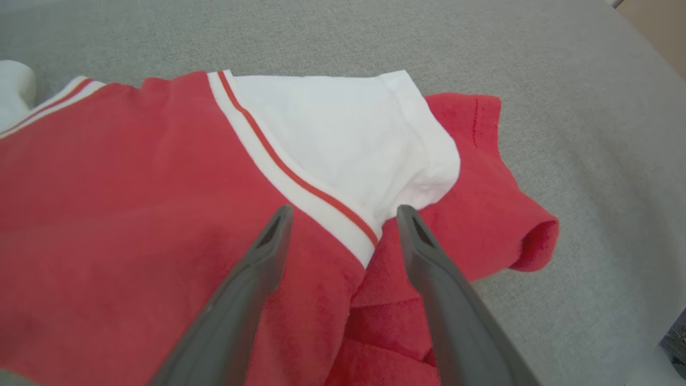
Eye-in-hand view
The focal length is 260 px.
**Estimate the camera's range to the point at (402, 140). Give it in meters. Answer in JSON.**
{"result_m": 0.148}

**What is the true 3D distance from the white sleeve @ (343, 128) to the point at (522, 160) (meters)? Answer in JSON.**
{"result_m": 0.142}

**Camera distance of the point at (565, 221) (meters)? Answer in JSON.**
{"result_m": 0.180}

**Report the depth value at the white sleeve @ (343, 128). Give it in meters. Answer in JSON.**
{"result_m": 0.150}

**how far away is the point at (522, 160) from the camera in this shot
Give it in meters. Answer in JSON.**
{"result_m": 0.192}

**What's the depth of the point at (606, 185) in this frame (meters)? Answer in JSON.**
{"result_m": 0.201}

